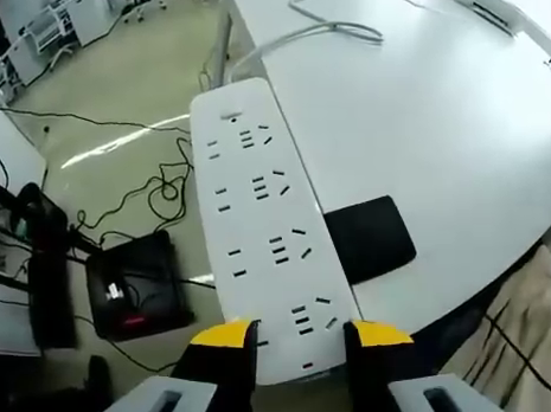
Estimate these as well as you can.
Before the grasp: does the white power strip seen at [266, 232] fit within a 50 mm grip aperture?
no
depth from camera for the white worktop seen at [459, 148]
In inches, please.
Depth: 8.1 in.
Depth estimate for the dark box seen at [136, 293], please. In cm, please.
It's about 73.4 cm away.
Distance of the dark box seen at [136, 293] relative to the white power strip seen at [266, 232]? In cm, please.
Straight line: 87.2 cm.
